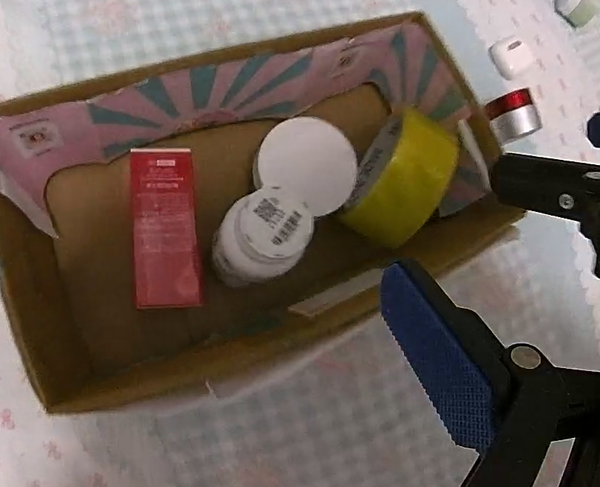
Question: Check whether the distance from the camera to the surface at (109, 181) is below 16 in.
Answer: Yes

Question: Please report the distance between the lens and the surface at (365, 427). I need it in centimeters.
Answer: It's roughly 30.4 cm from the lens.

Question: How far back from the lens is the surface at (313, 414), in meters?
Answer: 0.295 m or so.

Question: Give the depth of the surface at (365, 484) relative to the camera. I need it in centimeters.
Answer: Roughly 29.7 cm.

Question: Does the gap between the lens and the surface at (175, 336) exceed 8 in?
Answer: Yes

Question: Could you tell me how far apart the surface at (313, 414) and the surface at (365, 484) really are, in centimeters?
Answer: Looks like 7.3 cm.

